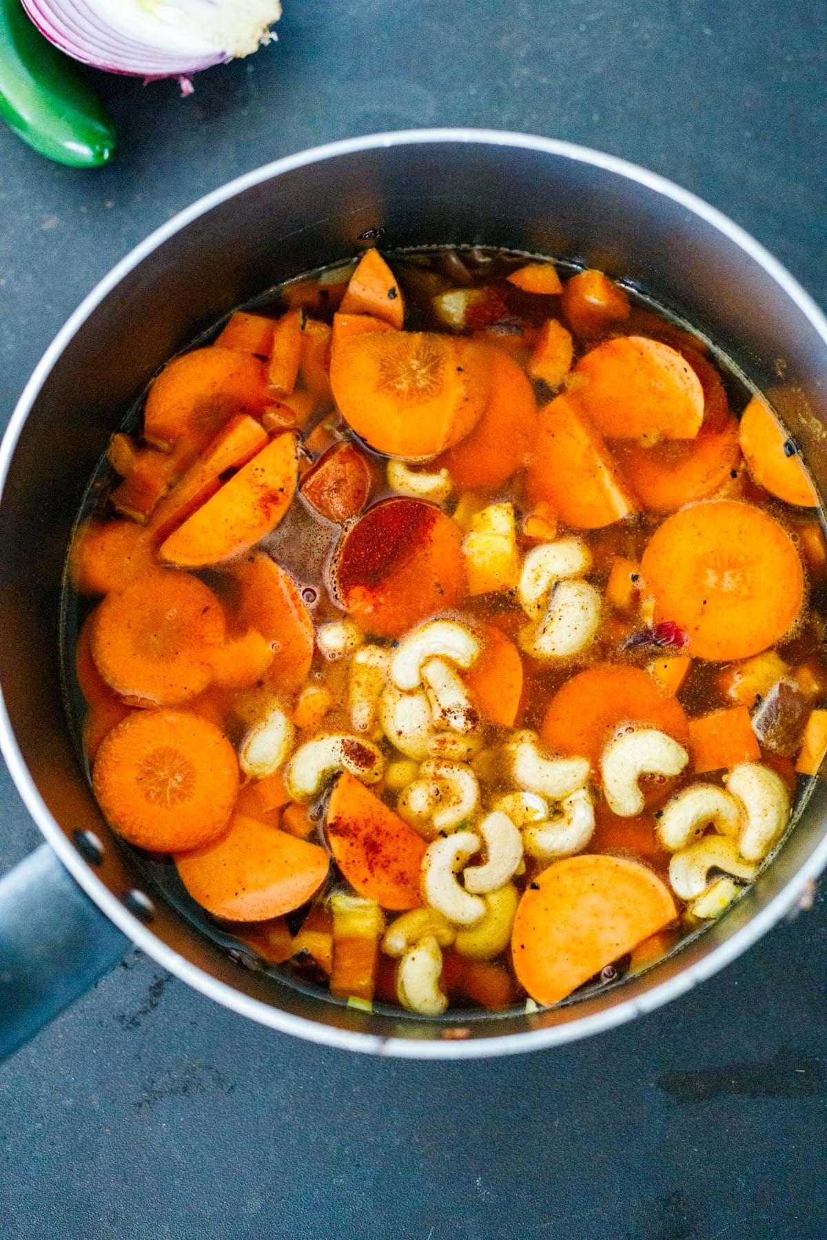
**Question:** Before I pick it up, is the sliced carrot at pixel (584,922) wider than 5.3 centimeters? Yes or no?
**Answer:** no

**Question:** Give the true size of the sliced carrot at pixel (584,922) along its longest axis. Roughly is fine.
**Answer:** 4 centimeters

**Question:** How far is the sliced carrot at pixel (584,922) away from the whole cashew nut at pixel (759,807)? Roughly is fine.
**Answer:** 5 centimeters

